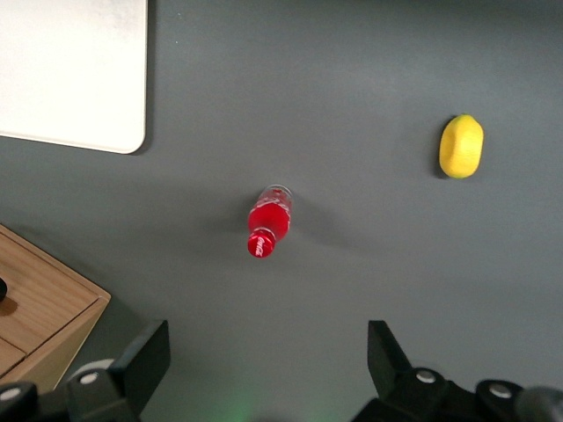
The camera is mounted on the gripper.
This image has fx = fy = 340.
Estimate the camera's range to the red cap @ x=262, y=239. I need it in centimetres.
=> Roughly 34.9 centimetres from the viewpoint.
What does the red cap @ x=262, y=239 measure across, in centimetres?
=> 2.7 centimetres, roughly.
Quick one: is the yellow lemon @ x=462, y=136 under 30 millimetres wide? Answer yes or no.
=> no
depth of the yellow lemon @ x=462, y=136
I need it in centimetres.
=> It's about 44.7 centimetres away.
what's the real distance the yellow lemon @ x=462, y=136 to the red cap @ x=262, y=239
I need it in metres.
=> It's about 0.304 metres.
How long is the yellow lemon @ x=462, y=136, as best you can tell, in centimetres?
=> My estimate is 8.7 centimetres.
